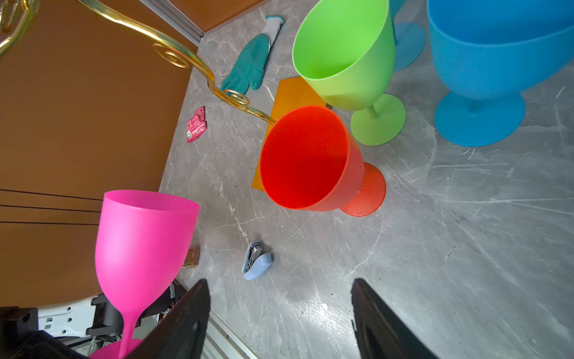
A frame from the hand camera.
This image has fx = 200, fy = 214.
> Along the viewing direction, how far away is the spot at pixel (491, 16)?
15.7 centimeters
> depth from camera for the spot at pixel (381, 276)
25.3 centimeters
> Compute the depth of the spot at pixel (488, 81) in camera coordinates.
12.9 centimeters
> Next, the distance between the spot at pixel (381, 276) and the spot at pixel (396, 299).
2.5 centimeters
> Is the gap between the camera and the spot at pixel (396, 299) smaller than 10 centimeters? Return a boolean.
False
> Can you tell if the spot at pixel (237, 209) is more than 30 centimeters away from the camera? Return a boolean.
True
